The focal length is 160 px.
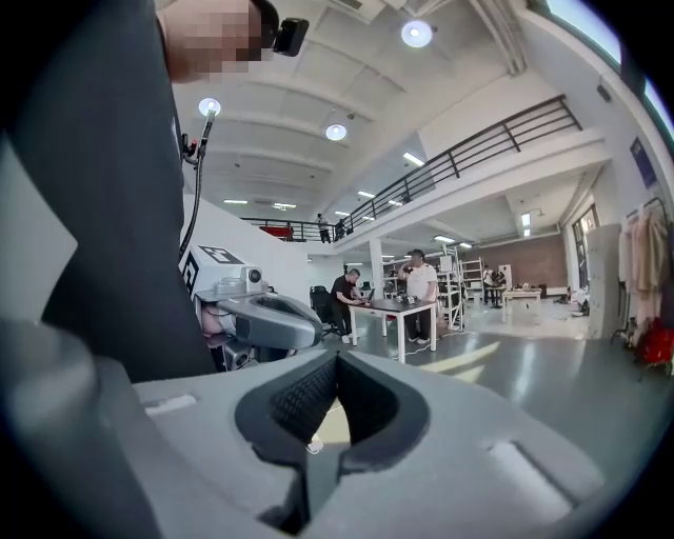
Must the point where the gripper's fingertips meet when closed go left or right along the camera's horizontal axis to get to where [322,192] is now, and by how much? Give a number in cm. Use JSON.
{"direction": "left", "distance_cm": 76.6}

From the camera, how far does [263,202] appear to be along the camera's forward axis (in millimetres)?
7204

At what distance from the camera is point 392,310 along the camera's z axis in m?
1.765

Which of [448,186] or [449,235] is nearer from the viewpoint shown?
[448,186]

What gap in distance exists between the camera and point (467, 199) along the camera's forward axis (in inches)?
81.96

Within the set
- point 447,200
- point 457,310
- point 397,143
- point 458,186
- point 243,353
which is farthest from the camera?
point 397,143

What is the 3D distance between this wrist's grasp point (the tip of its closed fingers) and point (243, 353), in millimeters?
136

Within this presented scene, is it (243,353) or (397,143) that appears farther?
(397,143)

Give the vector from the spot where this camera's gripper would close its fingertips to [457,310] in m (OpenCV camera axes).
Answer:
(2.471, 0.766, 2.692)

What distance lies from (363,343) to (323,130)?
5.622m

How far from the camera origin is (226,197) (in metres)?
6.154

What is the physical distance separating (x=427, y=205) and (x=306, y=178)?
5192 mm

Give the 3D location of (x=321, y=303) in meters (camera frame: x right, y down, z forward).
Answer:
(-0.361, 0.683, 3.217)

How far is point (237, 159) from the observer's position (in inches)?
170.48

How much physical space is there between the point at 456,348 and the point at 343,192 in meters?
6.123

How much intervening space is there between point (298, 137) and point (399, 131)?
3.047m

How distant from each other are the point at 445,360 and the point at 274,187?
7.937m

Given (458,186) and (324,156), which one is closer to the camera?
(458,186)

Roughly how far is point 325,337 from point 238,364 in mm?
3108

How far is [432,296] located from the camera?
2.087m

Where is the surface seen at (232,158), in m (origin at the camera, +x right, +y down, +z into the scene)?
(-3.743, -3.938, 4.219)

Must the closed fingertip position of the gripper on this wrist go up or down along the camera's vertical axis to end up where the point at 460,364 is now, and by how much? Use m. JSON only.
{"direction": "down", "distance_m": 1.030}

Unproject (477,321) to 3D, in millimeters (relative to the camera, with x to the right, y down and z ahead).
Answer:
(3395, 1250, 3052)

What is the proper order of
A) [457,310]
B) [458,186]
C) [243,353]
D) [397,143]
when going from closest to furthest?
[243,353] < [458,186] < [457,310] < [397,143]

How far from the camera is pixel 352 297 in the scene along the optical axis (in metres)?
2.731

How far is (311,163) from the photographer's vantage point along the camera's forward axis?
16.855ft

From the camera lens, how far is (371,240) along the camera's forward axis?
4442 mm
